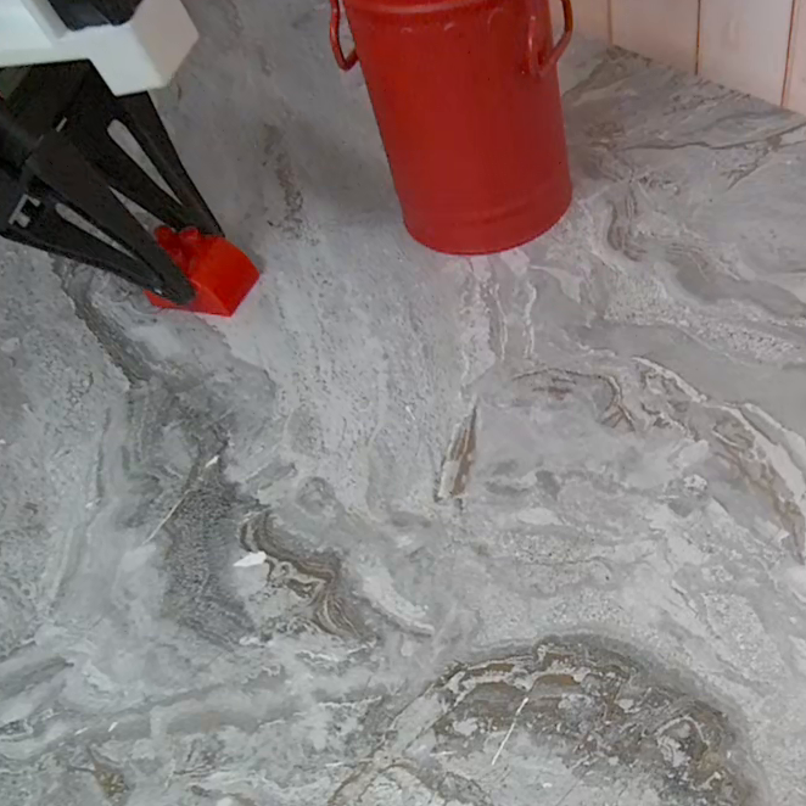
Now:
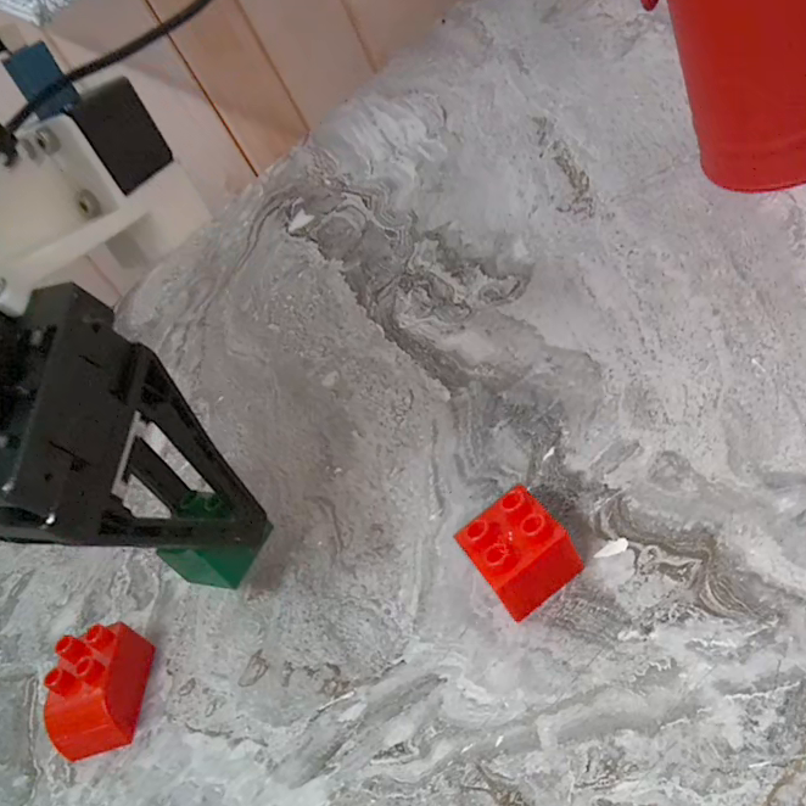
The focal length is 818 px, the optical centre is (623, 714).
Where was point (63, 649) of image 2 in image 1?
out of view
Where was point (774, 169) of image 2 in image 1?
[458, 237]
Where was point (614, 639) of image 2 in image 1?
[235, 643]
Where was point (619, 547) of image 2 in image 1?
[257, 559]
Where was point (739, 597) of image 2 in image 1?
[349, 618]
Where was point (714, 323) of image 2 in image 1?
[381, 365]
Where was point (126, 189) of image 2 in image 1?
moved
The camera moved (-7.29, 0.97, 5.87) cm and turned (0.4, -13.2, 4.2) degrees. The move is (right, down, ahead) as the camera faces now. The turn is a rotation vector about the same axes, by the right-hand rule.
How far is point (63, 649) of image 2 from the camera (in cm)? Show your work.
Same point in image 1: out of view, so can't triangulate
Depth by eye ≈ 35.2 cm
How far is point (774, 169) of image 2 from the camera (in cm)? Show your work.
Same point in image 1: (458, 237)
Lens distortion: small, but non-square pixels can throw off triangulation
Depth by eye ≈ 37.1 cm
